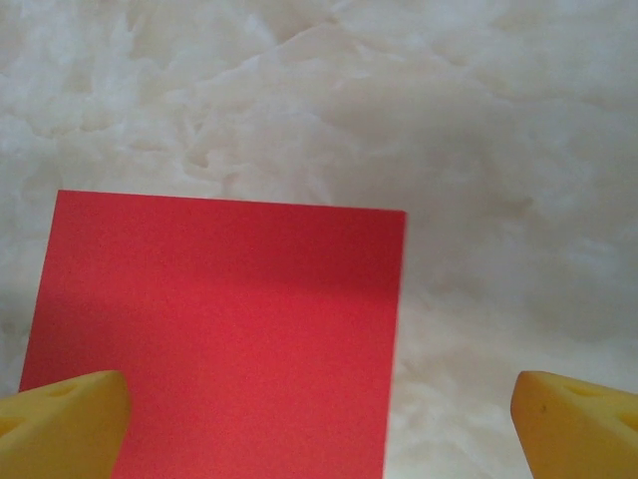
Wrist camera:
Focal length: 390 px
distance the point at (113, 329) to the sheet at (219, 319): 2.4 inches.
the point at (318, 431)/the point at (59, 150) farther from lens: The point at (59, 150).
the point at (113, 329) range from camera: 7.9 inches.
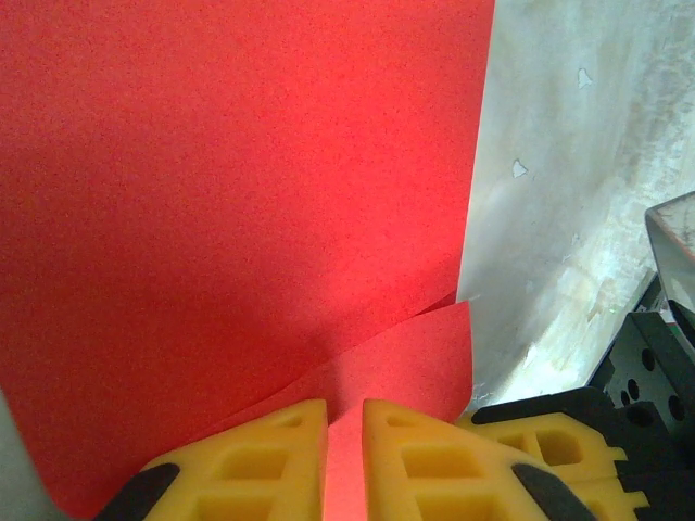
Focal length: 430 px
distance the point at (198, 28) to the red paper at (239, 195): 0.9 inches.
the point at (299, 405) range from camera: 3.4 inches.
